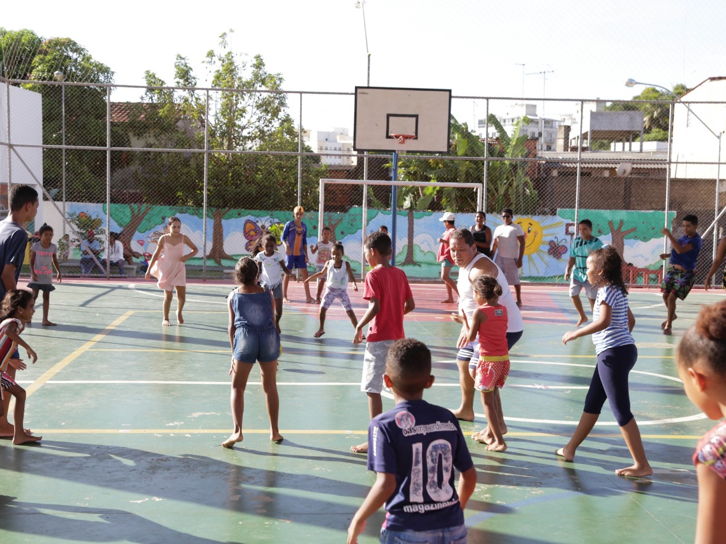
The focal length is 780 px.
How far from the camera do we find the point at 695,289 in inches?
831

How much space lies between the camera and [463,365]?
715 cm

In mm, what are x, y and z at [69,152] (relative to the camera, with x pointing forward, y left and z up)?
(30127, 11347, 4637)

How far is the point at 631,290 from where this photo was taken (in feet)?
68.2

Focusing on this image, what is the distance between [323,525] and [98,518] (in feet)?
4.75

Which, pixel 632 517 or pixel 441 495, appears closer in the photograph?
pixel 441 495

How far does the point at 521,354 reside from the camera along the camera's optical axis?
11266 mm

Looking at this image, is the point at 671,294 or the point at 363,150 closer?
the point at 671,294

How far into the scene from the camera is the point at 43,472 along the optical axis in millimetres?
5859

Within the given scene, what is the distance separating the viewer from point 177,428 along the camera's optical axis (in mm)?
7110

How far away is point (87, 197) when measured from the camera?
30.1m

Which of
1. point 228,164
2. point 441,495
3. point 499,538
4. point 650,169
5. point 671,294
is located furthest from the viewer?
point 650,169

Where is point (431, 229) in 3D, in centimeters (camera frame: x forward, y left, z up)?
(2407, -211, 129)

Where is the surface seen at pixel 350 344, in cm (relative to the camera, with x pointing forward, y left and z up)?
(1190, 19, -109)

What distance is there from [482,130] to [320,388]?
6687 cm

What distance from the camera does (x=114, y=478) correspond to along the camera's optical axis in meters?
5.77

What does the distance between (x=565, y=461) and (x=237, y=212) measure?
756 inches

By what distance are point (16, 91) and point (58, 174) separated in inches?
203

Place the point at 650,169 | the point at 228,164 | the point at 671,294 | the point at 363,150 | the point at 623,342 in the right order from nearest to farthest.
the point at 623,342
the point at 671,294
the point at 363,150
the point at 228,164
the point at 650,169

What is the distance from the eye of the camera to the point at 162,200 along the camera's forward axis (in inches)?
1184

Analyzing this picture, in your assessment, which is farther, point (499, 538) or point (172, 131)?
point (172, 131)

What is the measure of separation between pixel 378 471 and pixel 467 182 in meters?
26.3

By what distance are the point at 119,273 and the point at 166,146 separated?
1135 cm
